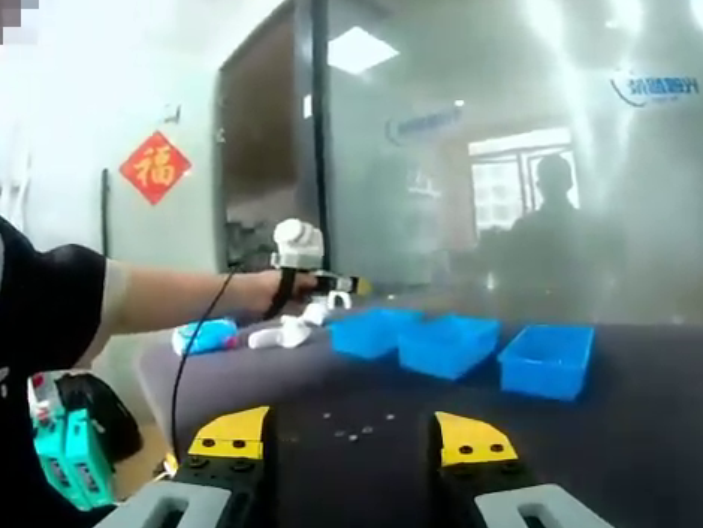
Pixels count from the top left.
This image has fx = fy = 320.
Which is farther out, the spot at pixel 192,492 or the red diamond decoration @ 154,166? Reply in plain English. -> From the camera's viewpoint, the farther of the spot at pixel 192,492 and the red diamond decoration @ 154,166 is the red diamond decoration @ 154,166.
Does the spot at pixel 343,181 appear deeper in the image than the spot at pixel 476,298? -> Yes.
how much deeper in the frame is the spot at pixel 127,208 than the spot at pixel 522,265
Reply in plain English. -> The extra depth of the spot at pixel 127,208 over the spot at pixel 522,265 is 29.9 inches.
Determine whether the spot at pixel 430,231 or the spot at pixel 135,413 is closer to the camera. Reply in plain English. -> Of the spot at pixel 135,413 and the spot at pixel 430,231, the one nearer the lens is the spot at pixel 430,231.
